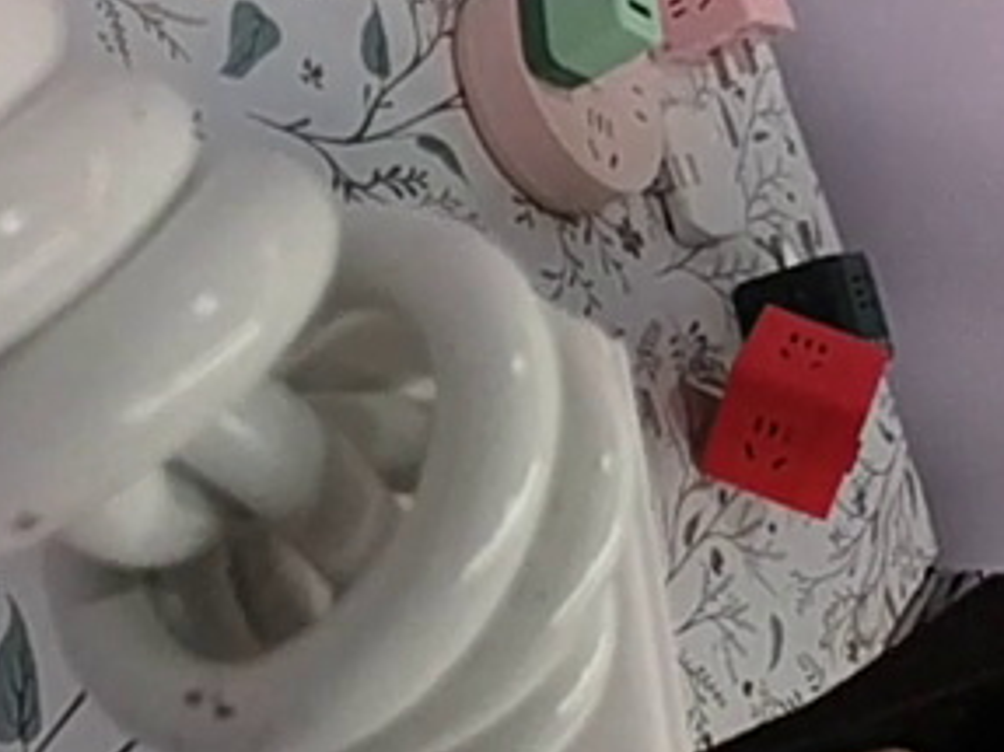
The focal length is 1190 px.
- At what distance from the camera does the green cube seen at 592,15 appear in millimeters? Reply in plain English.
- The picture puts the green cube seen at 592,15 at a depth of 397 mm.
- Please work out how wide the red plug is. [millimeters] Reply in plain English.
- A grasp on the red plug requires a jaw opening of about 59 mm.
- From the camera, how far is the red plug in millimeters? Reply in plain English.
- The depth at the red plug is 477 mm.
